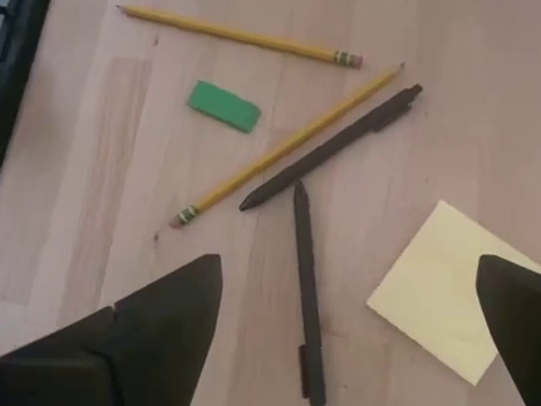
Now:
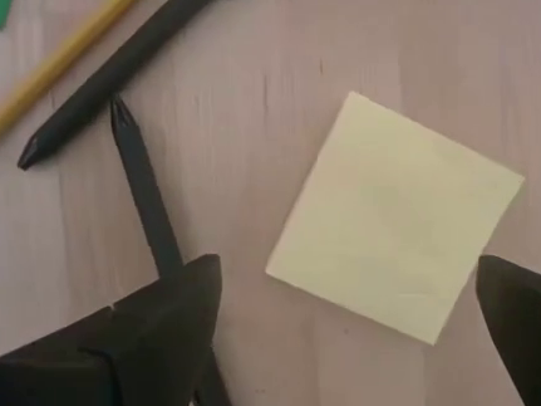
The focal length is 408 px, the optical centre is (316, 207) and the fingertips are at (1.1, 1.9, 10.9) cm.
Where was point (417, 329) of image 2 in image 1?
[464, 370]
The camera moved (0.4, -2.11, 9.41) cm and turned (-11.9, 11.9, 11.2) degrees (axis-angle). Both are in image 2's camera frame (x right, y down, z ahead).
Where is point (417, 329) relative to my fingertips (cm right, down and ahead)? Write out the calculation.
Match in image 1: (464, 370)
Lens distortion: small
Corrected for the turn = (464, 370) rotated by (11.9, -11.9, -11.2) degrees = (387, 252)
Parallax in y = 252 − 329 = -77 px
Pixels from centre = 252 − 207 = 45 px
Depth = (focal length × move down − pixels from centre × move ahead) / parallax = (408 × (-2.11) − 45 × 9.41) / (-77) = (-860.88 − 423.45) / (-77) = -1284.33 / (-77) = 16.7 cm
Right of the camera = (x − centre x) × depth / focal length = (417 − 316) × 16.7 / 408 = 4.1 cm
Down from the camera = (y − centre y) × depth / focal length = (329 − 207) × 16.7 / 408 = 5.0 cm
From the fingertips = (right, down, depth) − fingertips = (4.1, 5.0, 16.7) − (1.1, 1.9, 10.9) = (3.0, 3.1, 5.8) cm
Between the fingers? no
